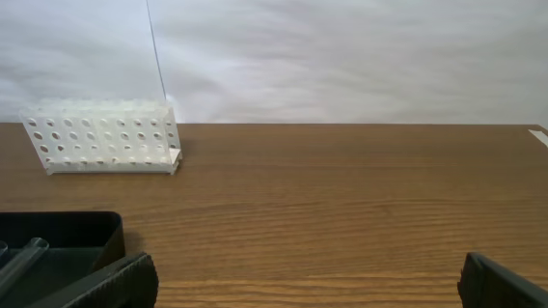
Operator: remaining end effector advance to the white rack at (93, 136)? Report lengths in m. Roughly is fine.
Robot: 0.30 m.
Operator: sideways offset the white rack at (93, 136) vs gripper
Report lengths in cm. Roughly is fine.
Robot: 31 cm to the left.
